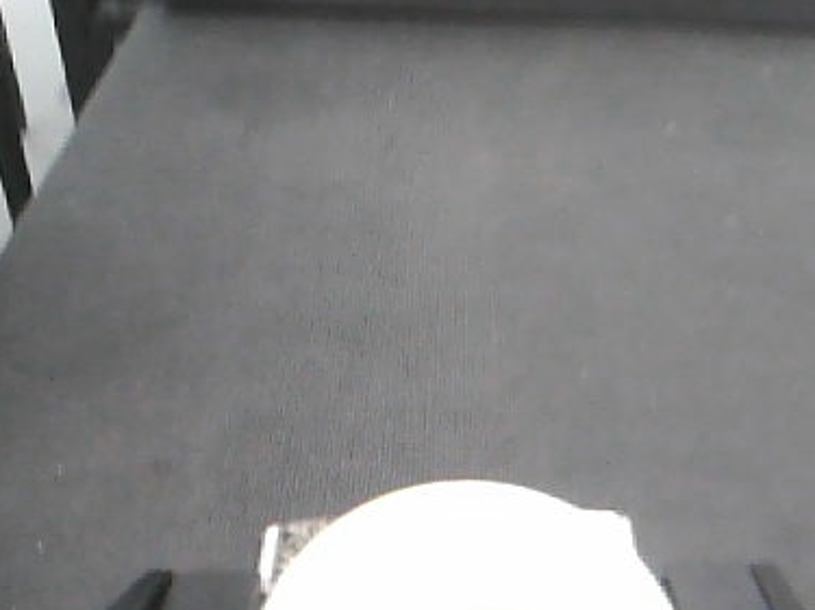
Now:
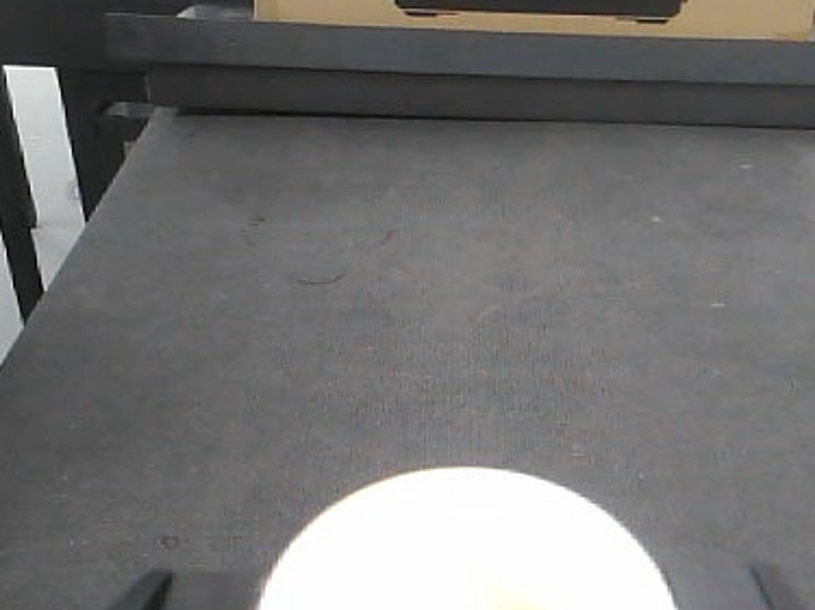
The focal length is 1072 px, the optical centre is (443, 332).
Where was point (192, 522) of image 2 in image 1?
[184, 446]
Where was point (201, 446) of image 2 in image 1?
[193, 366]
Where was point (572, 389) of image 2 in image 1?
[581, 310]
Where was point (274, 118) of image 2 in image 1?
[269, 17]
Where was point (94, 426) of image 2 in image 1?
[82, 345]
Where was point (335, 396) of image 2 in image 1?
[333, 315]
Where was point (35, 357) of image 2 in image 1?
[20, 271]
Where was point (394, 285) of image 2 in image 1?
[395, 198]
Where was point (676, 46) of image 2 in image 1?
out of view
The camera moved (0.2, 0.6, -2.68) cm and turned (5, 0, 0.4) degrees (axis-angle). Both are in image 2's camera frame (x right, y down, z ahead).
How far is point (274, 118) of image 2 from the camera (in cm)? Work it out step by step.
Match in image 1: (269, 17)
Lens distortion: small
Without the rotation = (269, 17) rotated by (-5, 0, -0.4) degrees = (271, 118)
Shift in x = 271 - 274 = -3 px, too small to triangulate
Depth ≈ 94.0 cm
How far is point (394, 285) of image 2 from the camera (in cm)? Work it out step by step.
Match in image 1: (395, 198)
Lens distortion: small
Without the rotation = (395, 198) rotated by (-5, 0, -0.4) degrees = (395, 293)
Shift in y = 293 - 285 = 8 px, too small to triangulate
Depth ≈ 70.6 cm
